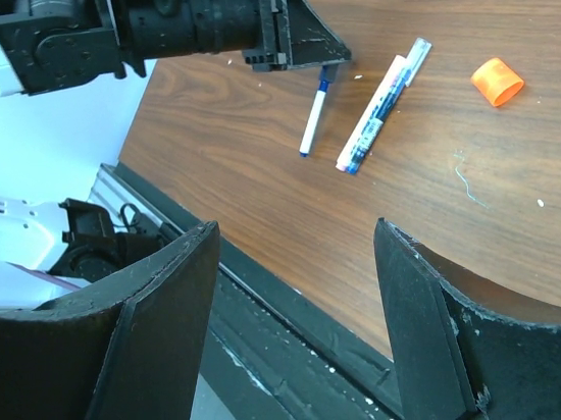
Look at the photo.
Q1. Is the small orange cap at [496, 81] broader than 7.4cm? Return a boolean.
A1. False

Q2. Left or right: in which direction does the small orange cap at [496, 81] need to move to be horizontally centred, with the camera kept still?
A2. Left

